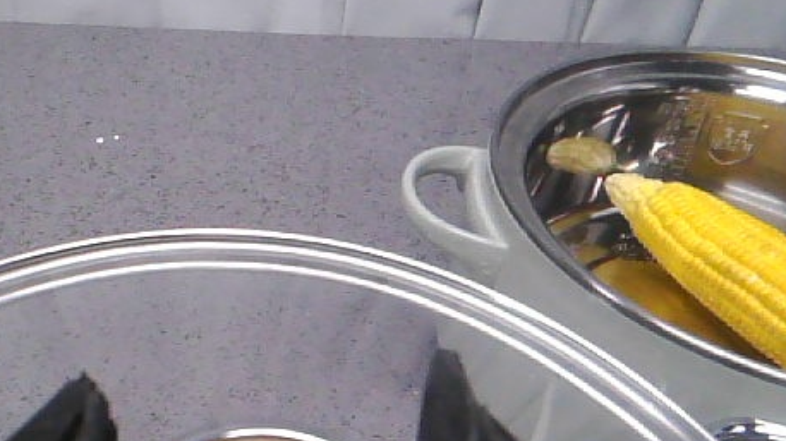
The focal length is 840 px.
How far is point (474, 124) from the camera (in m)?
0.633
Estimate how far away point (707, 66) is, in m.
0.427
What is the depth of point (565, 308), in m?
0.304
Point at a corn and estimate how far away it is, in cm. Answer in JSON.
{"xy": [752, 275], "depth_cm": 36.6}
